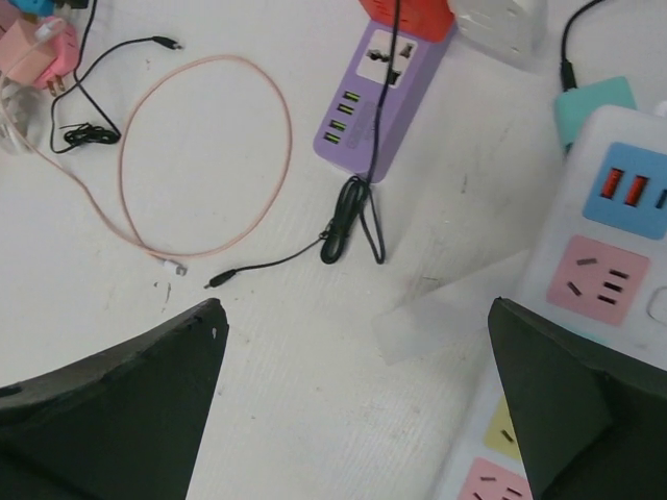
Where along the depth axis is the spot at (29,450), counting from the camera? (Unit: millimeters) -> The depth is 64 mm.
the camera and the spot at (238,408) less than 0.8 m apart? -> yes
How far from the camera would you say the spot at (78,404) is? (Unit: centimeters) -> Around 7.5 cm.
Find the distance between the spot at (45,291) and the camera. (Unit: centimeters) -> Looks like 46.0 cm.
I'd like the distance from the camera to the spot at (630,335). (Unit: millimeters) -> That's 190 mm.
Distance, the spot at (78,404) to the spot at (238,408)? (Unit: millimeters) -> I get 305 mm.
